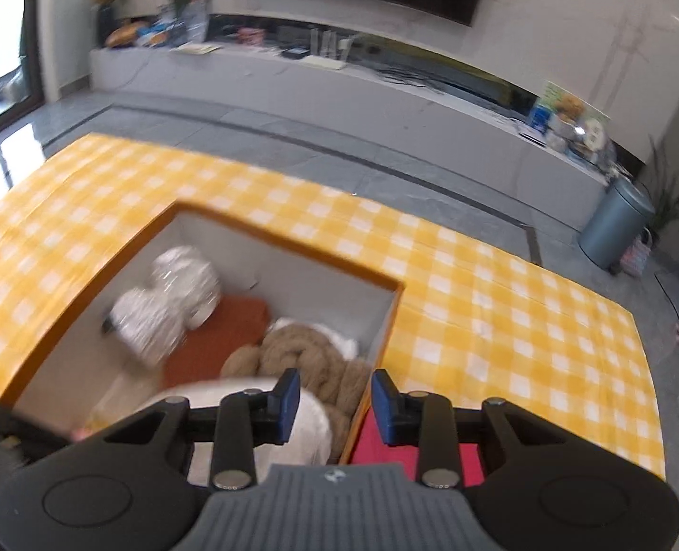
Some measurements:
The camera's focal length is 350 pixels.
Compared with the point at column 73, row 404, the point at column 494, row 296 is farther from the lens by 22 cm.
The point at column 484, row 308 lies at roughly 42 cm from the camera.
The image puts the point at column 483, row 201 at a depth of 143 cm.
Relative to the camera, the point at column 386, row 107 sits at a depth of 144 cm.
The depth of the point at column 369, row 197 is 127 cm.
The point at column 548, row 415 appears at a camera distance of 32 cm.
The segment joining the point at column 494, row 296 and the point at column 369, row 197 has a length of 89 cm.
